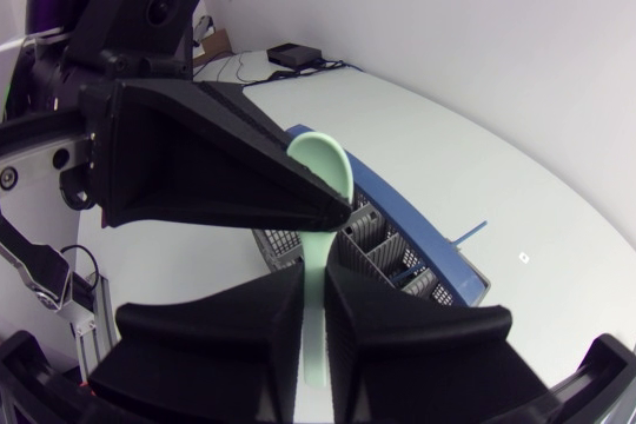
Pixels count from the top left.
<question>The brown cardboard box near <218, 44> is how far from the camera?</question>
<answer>Depth: 174.8 centimeters.</answer>
